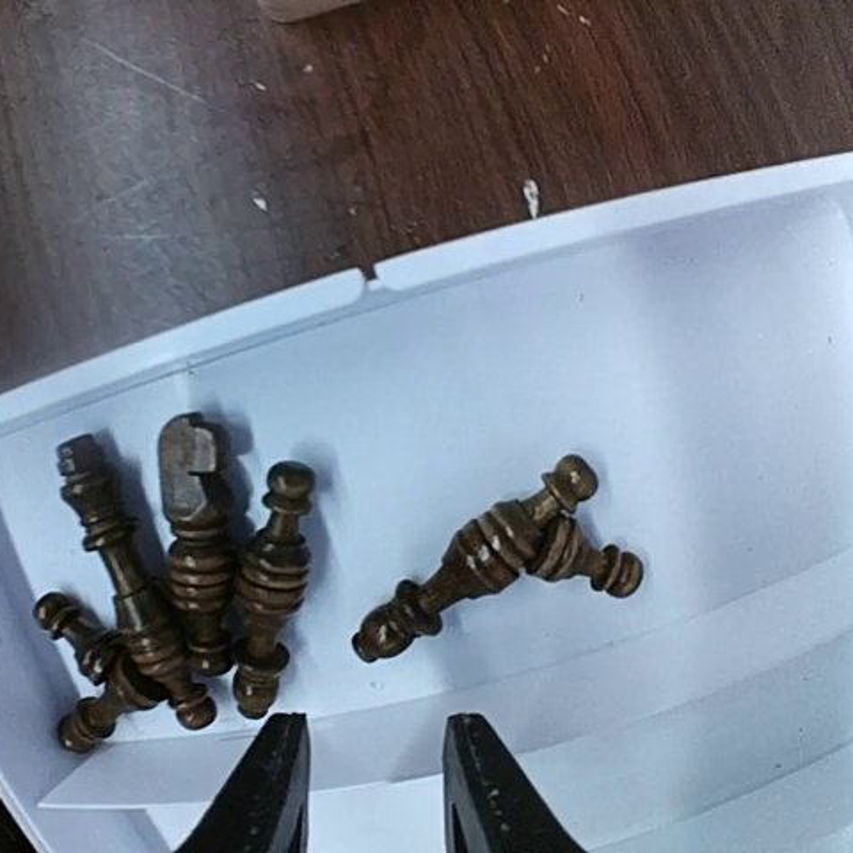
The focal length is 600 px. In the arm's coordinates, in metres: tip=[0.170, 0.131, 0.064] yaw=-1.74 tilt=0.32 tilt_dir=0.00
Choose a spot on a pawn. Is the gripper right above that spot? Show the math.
Pawn: at (272, 581)
Spot straight below the gripper: (385, 639)
Error right in the image ~ -0.025 m
Error up in the image ~ 0.016 m
Image right, in the arm's axes = (cos(yaw), sin(yaw)) = (cos(-1.74), sin(-1.74)) = (-0.168, -0.986)
Image up, in the arm's axes = (-sin(yaw), cos(yaw)) = (0.986, -0.168)
Move = error right * image right + error up * image up = -0.025 * (-0.168, -0.986) + 0.016 * (0.986, -0.168) = (0.020, 0.022) m
Goal = tip + move = (0.170, 0.131) + (0.020, 0.022) = (0.190, 0.153) m
Length of the move = sqrt(0.020**2 + 0.022**2) = 0.030 m
Lined up (within 0.02 m)? 0.030 >= 0.02, so no
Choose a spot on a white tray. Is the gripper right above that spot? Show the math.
White tray: at (715, 336)
Spot straight below the gripper: (385, 639)
Error right in the image ~ 0.081 m
Error up in the image ~ 0.069 m
Image right, in the arm's axes = (cos(yaw), sin(yaw)) = (cos(-1.74), sin(-1.74)) = (-0.168, -0.986)
Image up, in the arm's axes = (-sin(yaw), cos(yaw)) = (0.986, -0.168)
Move = error right * image right + error up * image up = 0.081 * (-0.168, -0.986) + 0.069 * (0.986, -0.168) = (0.054, -0.091) m
Goal = tip + move = (0.170, 0.131) + (0.054, -0.091) = (0.224, 0.040) m
Length of the move = sqrt(0.054**2 + (-0.091)**2) = 0.106 m
Lined up (within 0.02 m)? 0.106 >= 0.02, so no
